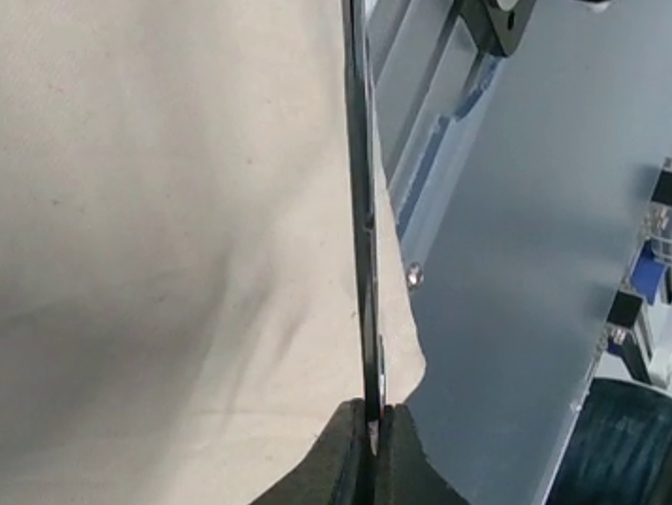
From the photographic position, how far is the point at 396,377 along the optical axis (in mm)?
239

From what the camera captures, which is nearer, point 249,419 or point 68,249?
point 68,249

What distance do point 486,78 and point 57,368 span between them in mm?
189

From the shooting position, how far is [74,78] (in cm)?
12.1

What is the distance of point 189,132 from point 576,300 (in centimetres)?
42.1

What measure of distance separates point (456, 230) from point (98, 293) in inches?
6.80

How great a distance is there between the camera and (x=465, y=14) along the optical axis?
23.8 centimetres

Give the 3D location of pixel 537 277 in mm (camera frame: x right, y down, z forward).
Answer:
(112, 14, 403)

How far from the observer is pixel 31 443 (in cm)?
13.2

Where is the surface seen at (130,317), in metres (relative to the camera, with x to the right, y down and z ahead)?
(-0.039, 0.013, 0.144)

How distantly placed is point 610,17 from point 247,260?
0.286 m

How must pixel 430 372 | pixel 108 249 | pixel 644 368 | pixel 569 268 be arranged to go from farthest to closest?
1. pixel 644 368
2. pixel 569 268
3. pixel 430 372
4. pixel 108 249

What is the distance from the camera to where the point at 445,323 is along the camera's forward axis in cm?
30.2

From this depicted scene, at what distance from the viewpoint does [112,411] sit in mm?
146

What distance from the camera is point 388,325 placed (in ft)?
0.754

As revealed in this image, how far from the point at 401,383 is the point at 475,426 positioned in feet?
0.538

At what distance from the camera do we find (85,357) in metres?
0.137

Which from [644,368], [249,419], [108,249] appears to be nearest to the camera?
[108,249]

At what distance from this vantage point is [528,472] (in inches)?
21.62

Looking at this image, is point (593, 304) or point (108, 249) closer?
point (108, 249)

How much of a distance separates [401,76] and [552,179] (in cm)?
17.9

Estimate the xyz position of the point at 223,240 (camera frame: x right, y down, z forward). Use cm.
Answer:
(-2.4, -0.2, 16.1)

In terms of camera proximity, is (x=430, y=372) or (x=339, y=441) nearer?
(x=339, y=441)
